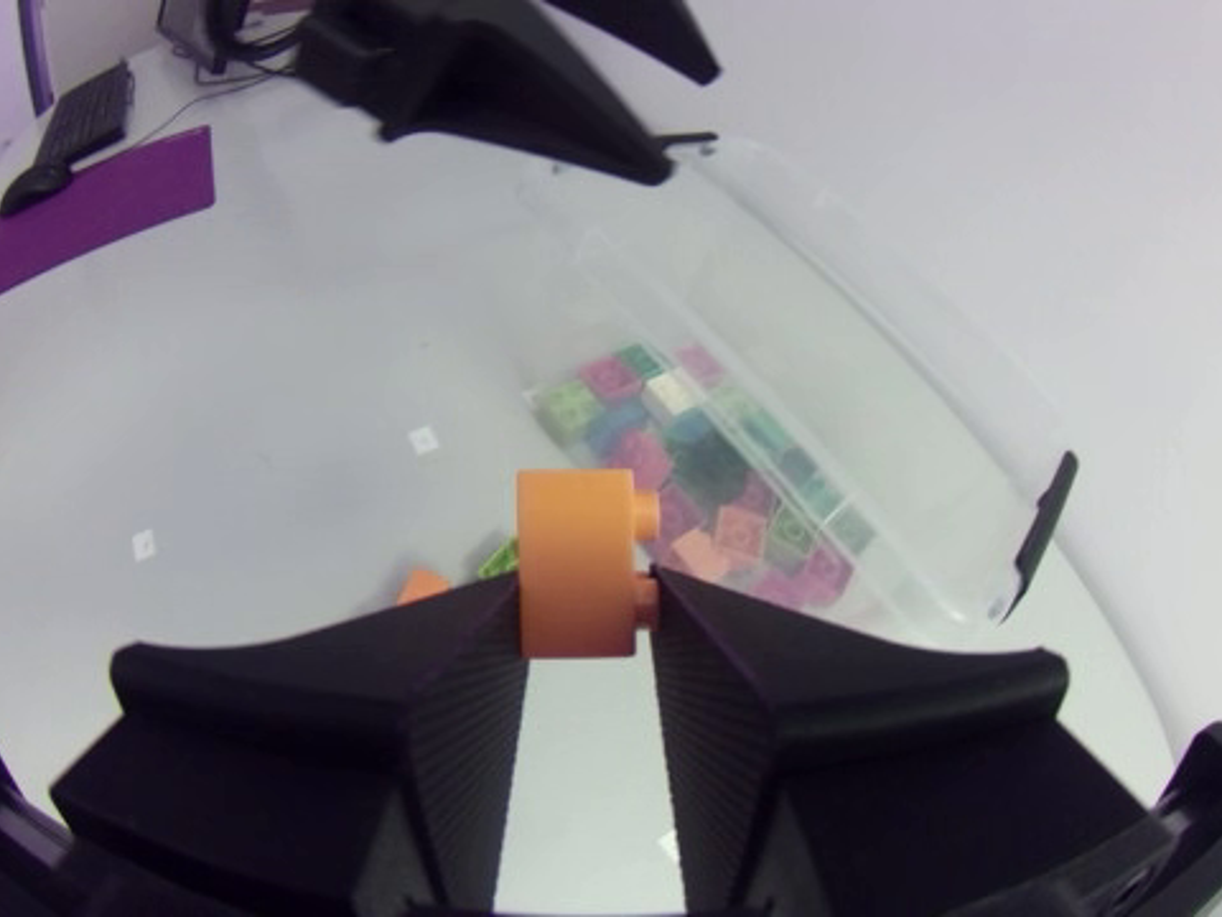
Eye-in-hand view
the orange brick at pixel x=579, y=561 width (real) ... 0.020 m
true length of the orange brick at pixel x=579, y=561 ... 0.031 m
